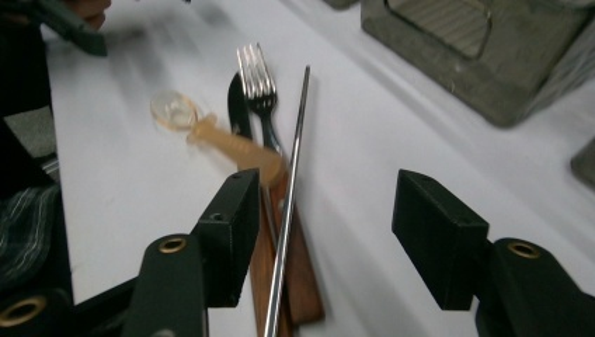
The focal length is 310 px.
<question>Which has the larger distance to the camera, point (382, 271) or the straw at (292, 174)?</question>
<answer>straw at (292, 174)</answer>
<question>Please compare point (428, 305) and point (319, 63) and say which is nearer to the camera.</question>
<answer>point (428, 305)</answer>
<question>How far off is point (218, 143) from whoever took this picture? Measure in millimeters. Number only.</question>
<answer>191</answer>
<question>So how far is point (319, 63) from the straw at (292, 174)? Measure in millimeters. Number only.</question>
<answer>109</answer>
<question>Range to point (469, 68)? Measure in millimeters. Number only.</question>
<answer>181</answer>
